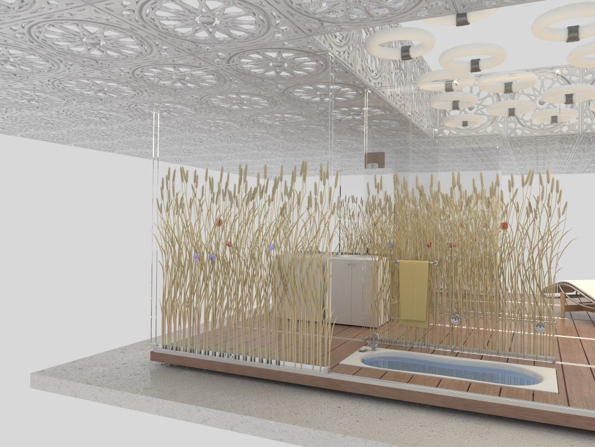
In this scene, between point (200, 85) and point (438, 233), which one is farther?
point (438, 233)

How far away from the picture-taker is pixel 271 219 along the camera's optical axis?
4.37 meters

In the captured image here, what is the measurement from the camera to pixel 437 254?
5.00 m

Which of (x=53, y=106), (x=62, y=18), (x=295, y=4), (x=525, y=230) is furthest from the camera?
(x=53, y=106)

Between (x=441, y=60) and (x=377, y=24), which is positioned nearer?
(x=377, y=24)

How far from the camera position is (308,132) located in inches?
166

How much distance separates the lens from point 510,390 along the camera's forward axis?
150 inches

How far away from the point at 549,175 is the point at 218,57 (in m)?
3.25

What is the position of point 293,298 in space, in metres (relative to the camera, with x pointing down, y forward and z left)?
(0.62, 4.27, 0.03)

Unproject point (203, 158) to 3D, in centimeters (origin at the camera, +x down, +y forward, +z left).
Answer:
(-59, 466, 85)

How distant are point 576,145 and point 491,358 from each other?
7.09 m

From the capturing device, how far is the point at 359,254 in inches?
262

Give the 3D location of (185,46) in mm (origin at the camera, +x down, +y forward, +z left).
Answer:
(-1595, 4646, 1014)

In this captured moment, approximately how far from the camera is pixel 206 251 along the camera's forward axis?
15.2ft

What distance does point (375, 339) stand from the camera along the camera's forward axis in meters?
4.93

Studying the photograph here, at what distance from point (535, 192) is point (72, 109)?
20.2ft

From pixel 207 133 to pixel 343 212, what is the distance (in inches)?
102

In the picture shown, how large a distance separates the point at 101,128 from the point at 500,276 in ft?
23.0

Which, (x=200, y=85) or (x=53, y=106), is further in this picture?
(x=53, y=106)

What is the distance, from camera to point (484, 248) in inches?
190

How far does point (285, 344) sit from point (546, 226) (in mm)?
2539

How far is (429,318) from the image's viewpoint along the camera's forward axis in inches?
198

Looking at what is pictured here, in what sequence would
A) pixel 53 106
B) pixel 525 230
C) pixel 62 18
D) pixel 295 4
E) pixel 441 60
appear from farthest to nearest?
pixel 53 106 > pixel 441 60 > pixel 525 230 > pixel 62 18 > pixel 295 4
